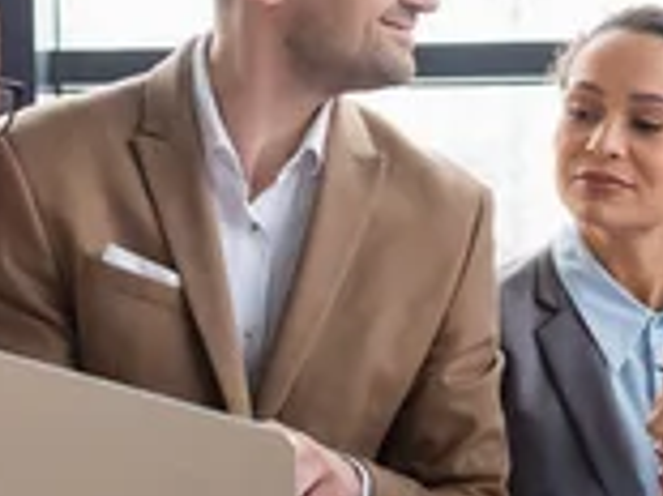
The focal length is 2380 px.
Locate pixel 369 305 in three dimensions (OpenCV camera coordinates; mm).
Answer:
(37, 55, 2263)

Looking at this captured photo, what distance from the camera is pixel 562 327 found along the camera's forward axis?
2.43m

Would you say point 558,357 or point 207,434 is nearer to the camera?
point 207,434

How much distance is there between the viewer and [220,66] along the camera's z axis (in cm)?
238

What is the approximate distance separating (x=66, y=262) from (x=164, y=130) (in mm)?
161

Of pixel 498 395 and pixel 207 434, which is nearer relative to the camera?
pixel 207 434

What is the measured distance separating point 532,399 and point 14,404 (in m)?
0.80

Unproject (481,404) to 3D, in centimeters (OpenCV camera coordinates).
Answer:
(14, 15, 230)

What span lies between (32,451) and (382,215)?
64 centimetres

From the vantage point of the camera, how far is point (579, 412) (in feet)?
7.86

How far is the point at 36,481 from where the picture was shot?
1768mm

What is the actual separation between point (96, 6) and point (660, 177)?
125 centimetres

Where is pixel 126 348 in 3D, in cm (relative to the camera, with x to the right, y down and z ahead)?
(-19, 9, 224)

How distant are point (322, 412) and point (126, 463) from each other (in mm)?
560

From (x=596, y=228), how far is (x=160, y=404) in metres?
0.85

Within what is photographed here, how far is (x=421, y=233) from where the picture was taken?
231 centimetres

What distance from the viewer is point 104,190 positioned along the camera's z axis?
229 centimetres

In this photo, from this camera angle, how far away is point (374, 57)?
7.59 feet

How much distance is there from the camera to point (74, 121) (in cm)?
233

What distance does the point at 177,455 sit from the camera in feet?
5.51

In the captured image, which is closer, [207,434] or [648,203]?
[207,434]
